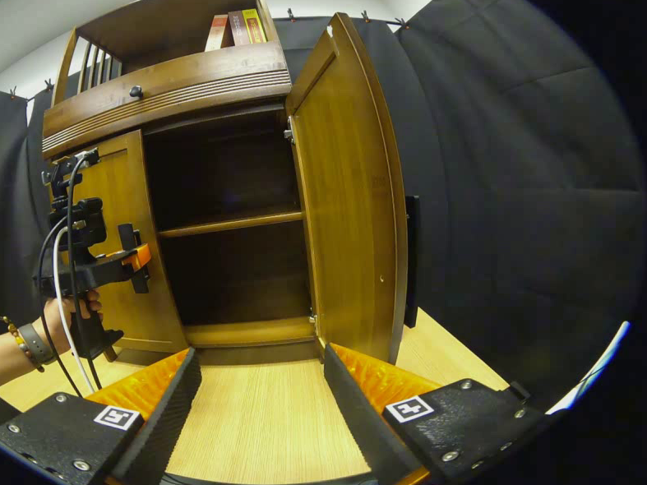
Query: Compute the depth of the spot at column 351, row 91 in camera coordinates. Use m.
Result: The camera is 0.178 m from the spot at column 351, row 91.
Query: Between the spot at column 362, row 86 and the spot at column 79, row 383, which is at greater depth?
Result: The spot at column 79, row 383 is farther.
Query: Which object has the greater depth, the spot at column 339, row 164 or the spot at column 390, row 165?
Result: The more distant is the spot at column 339, row 164.
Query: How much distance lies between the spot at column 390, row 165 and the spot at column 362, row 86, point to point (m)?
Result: Roughly 0.069 m in a straight line.
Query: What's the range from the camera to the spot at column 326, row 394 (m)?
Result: Roughly 0.428 m.
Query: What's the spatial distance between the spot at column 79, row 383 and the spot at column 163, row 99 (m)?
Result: Somewhere around 0.793 m.
